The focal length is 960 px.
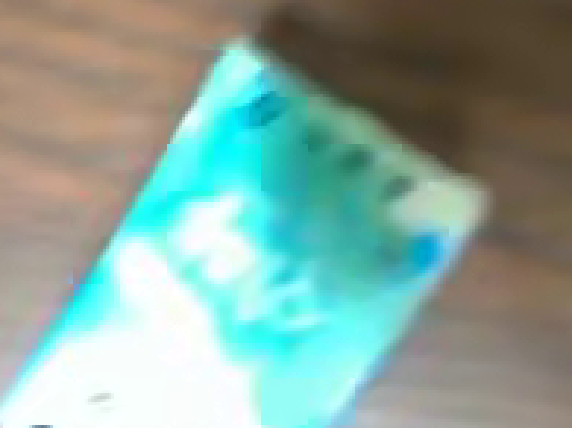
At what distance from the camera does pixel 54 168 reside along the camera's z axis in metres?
0.190

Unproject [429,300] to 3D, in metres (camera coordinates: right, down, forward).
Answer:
(0.028, 0.017, 0.185)

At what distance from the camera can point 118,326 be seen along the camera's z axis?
0.168 metres

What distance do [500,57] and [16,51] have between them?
9.6 centimetres

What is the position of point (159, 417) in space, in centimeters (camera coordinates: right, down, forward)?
(-2.1, 3.5, 16.7)

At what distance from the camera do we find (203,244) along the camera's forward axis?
16.5cm

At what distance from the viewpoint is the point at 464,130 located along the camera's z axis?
0.185 meters

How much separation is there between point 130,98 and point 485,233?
0.075m

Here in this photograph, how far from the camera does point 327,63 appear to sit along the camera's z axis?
0.187 meters

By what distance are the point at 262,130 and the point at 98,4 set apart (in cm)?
5.0

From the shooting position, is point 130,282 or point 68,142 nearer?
point 130,282

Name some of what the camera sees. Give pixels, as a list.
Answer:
- small teal tissue pack (283, 288)

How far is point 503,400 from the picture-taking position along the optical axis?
184 millimetres

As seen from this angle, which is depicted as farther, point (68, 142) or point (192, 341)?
point (68, 142)

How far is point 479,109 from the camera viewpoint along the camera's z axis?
0.608 feet

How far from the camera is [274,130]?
0.166 meters

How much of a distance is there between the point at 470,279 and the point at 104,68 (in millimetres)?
83
